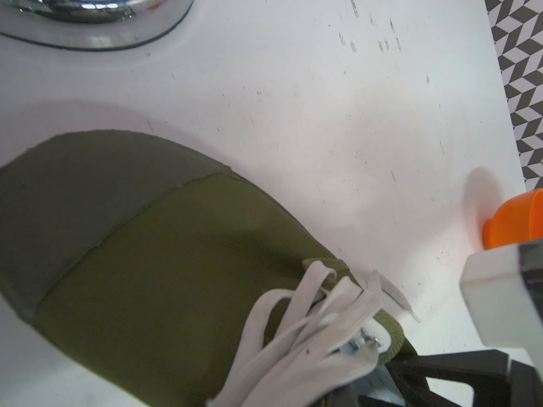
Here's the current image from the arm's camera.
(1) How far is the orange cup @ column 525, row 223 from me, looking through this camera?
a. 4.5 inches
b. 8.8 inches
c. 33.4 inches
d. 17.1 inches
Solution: b
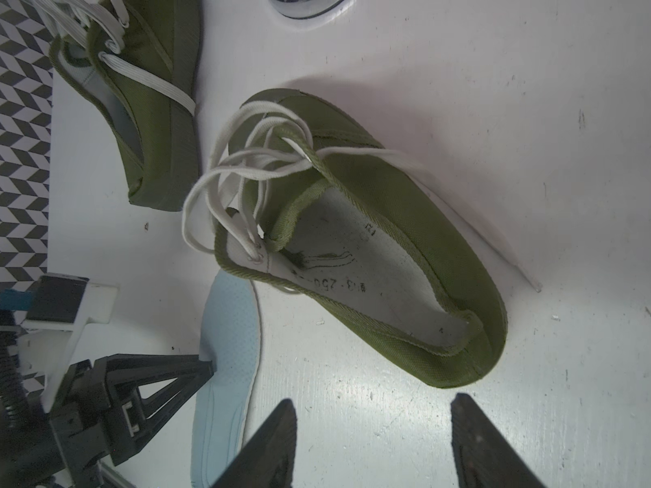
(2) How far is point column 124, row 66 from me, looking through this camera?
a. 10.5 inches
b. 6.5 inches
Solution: a
